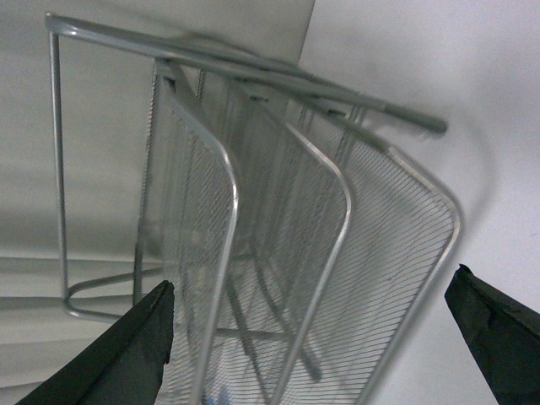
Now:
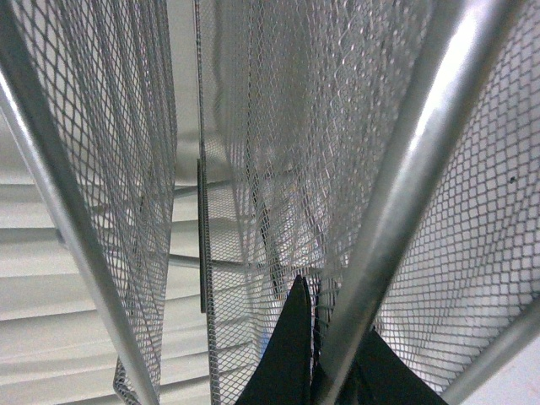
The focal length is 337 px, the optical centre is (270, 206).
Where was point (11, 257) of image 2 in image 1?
out of view
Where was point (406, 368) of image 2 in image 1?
on the gripper
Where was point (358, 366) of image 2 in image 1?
on the gripper
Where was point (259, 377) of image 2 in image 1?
on the gripper
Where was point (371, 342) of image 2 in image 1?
on the gripper
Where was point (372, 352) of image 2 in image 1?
on the gripper
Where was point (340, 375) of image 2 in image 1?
on the gripper
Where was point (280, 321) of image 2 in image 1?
on the gripper
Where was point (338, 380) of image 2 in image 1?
on the gripper
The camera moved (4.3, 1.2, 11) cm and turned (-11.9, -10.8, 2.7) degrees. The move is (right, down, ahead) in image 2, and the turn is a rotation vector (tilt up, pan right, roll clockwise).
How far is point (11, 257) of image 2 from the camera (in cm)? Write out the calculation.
Match in image 1: out of view, so can't triangulate
Depth ≈ 47.2 cm
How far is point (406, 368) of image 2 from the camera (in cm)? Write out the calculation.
Match in image 1: it moves with the camera, so can't triangulate
Depth ≈ 6.4 cm
